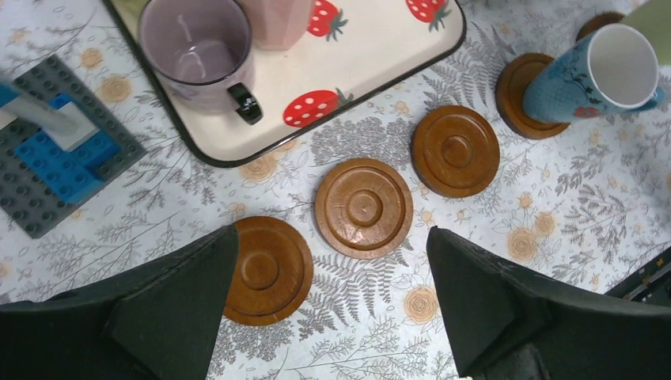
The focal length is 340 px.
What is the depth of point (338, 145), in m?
0.381
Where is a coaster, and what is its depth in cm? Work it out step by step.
Location: (362, 199)
Edge pixels: (363, 158), (363, 258)
Apparent span = 258 - 158 = 100 px
True span ≈ 10.8 cm
Depth = focal length · true span / apparent span = 340 · 10.8 / 100 = 36.7 cm
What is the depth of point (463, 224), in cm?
39.9
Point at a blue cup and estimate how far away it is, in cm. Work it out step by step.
Location: (613, 59)
Edge pixels: (584, 38), (596, 116)
Apparent span = √((596 - 584)² + (116 - 38)²) = 79 px
True span ≈ 7.6 cm
Depth = focal length · true span / apparent span = 340 · 7.6 / 79 = 32.7 cm
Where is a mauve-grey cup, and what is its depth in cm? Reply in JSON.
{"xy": [194, 33], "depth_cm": 33.4}
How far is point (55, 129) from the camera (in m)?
0.281
